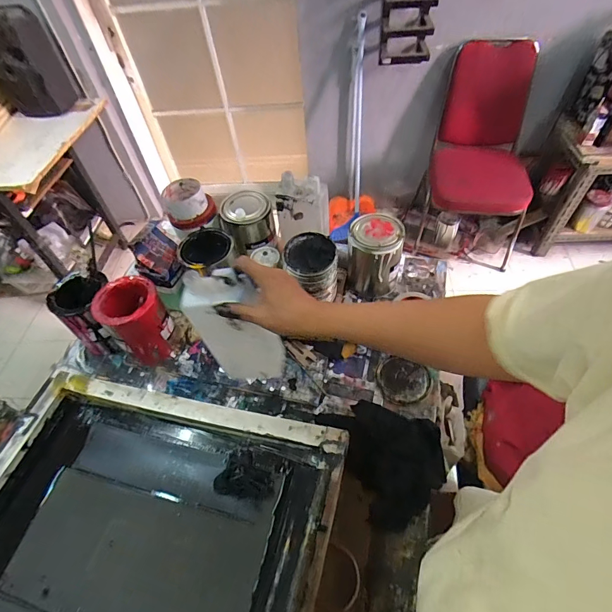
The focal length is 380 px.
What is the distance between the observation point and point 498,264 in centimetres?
200.1

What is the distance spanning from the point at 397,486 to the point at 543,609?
38.2 cm

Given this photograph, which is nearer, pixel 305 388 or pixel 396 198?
pixel 305 388

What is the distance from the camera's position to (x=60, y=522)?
0.589 m

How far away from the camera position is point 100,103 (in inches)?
69.81

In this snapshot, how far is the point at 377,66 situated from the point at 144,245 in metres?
1.437

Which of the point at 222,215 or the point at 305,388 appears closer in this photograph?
the point at 305,388

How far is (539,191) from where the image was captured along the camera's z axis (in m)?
2.011

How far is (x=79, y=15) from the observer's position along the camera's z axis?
164.9 centimetres

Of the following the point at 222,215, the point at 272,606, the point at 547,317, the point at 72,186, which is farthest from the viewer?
the point at 72,186

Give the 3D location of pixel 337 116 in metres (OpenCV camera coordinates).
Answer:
(0.156, -0.924, 1.837)

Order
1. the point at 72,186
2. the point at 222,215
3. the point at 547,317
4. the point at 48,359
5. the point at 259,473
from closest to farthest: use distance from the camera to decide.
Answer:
the point at 547,317 < the point at 259,473 < the point at 222,215 < the point at 72,186 < the point at 48,359

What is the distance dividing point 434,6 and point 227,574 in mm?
1886

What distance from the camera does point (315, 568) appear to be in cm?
47.4

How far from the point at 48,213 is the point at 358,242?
1.772 metres

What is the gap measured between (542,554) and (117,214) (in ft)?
7.921

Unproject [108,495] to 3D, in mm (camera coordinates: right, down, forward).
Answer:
(-318, 305, 606)

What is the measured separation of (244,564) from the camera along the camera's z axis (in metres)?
0.517

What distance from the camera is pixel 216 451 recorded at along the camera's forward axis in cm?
62.1

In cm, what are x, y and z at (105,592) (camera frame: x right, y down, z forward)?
(-27.8, 39.8, 52.4)

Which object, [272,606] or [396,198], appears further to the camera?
[396,198]

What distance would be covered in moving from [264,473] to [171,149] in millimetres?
2230

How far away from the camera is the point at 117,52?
6.017 feet
